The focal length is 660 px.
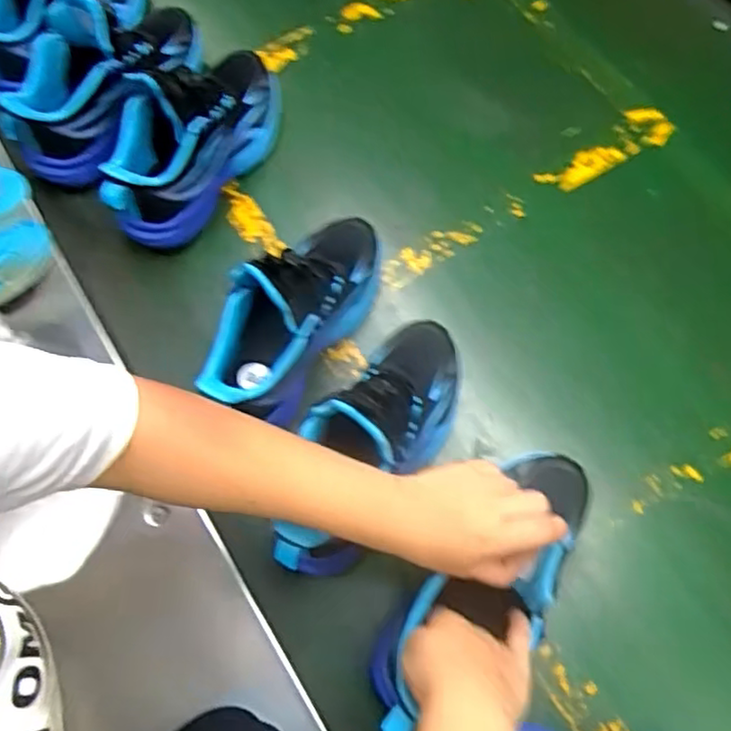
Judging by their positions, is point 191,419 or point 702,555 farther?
point 702,555

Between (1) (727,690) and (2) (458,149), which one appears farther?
(2) (458,149)

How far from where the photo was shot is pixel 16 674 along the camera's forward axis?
0.296 metres

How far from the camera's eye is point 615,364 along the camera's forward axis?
0.616 meters

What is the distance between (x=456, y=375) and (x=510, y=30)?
1.444ft

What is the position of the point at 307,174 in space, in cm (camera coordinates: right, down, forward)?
(-6.1, -20.2, 70.1)

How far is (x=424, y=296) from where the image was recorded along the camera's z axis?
64.8cm

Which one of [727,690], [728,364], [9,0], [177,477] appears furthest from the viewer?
[9,0]

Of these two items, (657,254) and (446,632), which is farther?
(657,254)

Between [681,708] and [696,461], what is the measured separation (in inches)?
7.85

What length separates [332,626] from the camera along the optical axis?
1.809ft

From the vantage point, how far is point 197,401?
1.295 ft

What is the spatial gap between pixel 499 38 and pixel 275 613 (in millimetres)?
650

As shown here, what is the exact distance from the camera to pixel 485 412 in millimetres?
613

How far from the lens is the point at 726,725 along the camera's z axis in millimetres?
514

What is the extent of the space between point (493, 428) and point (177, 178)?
0.367 metres

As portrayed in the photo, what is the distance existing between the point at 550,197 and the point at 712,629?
1.389 feet

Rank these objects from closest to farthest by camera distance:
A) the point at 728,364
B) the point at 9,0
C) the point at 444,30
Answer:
the point at 728,364 < the point at 9,0 < the point at 444,30

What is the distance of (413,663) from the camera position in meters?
0.395

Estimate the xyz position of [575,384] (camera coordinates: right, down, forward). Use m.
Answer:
(0.195, 0.018, 0.617)

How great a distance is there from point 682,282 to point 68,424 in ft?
1.819

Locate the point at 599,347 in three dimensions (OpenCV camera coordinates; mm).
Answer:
(219, -17, 623)

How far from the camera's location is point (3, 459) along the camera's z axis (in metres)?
0.311
